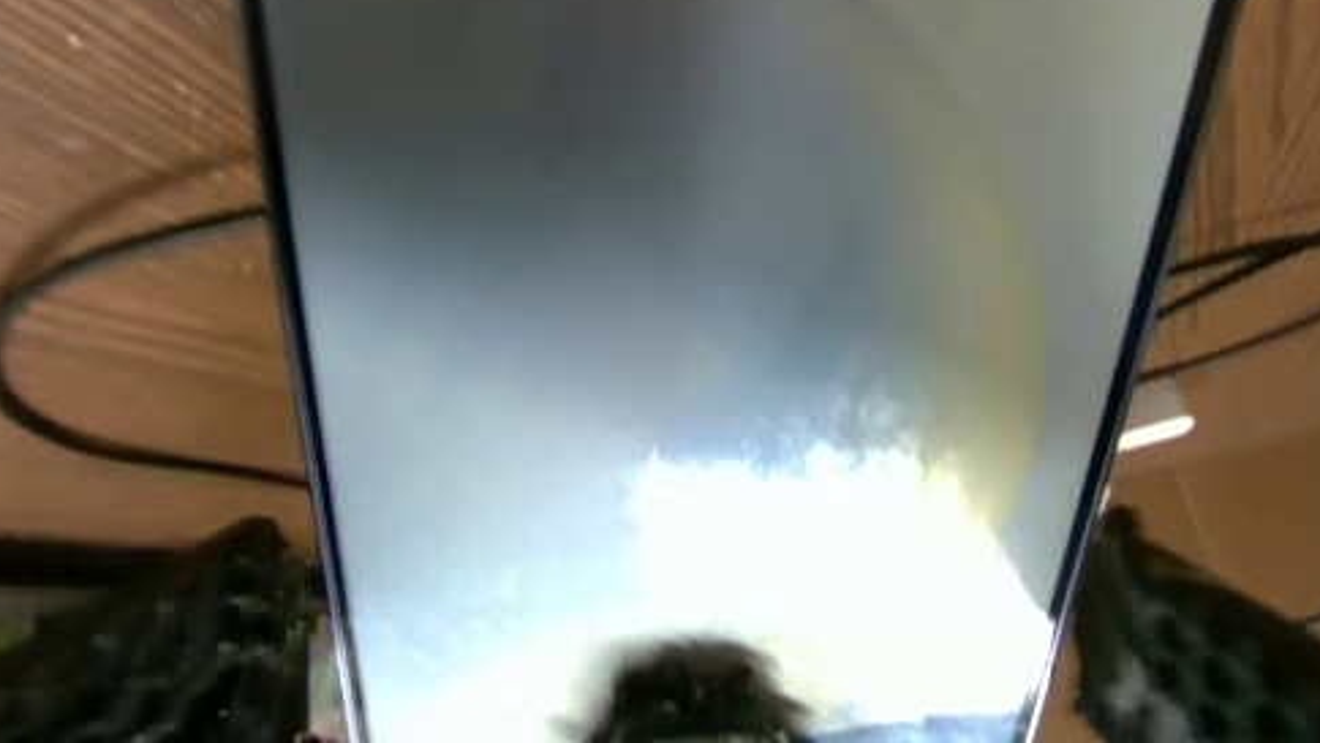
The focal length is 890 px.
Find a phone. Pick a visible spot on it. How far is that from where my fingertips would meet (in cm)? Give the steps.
Where the fingertips would meet: pixel (690, 567), depth ≈ 9.5 cm
Phone: pixel (736, 39), depth ≈ 6.2 cm
Forward = object depth − fingertip depth = 6.2 − 9.5 = -3.3 cm
Right of the fingertips ≈ 0.4 cm
Down from the fingertips ≈ -4.9 cm
Total distance = √(forward² + right² + down²) = √((-3.3)² + 0.4² + (-4.9)²) = 5.9 cm
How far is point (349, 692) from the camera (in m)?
0.092
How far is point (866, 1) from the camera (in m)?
0.061
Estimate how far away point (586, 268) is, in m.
0.070
